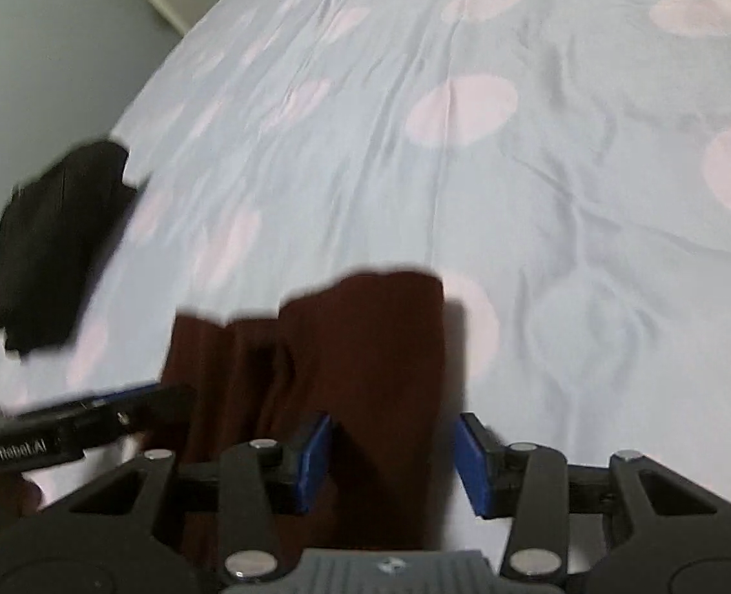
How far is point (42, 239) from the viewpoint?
1.313ft

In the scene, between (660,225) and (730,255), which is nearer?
(730,255)

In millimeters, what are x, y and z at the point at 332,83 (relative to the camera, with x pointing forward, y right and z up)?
(384, -30, 182)

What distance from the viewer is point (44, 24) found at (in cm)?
135.4

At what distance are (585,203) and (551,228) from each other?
0.020 m

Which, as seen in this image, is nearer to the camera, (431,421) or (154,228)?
(431,421)

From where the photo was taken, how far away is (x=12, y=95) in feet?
4.299

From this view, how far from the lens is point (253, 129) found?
1.384ft

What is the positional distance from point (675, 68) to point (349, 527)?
0.271 metres

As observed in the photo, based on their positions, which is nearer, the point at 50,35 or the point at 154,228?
the point at 154,228

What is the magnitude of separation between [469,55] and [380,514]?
297mm

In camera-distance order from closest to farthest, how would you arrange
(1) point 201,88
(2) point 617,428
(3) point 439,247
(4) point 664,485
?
1. (4) point 664,485
2. (2) point 617,428
3. (3) point 439,247
4. (1) point 201,88

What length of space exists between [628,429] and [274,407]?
0.134 meters

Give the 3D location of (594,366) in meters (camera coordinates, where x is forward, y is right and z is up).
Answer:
(0.158, 0.082, -0.025)

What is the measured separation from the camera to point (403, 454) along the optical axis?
144 millimetres

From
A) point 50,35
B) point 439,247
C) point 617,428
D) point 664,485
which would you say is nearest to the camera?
point 664,485

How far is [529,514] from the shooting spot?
0.068 metres

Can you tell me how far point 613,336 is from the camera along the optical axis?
16.0 cm

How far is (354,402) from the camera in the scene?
156 millimetres

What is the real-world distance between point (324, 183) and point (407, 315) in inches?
6.65

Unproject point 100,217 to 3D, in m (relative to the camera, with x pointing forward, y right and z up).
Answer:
(0.467, -0.291, 0.087)

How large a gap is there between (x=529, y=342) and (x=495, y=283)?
0.108 feet

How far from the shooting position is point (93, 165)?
446mm
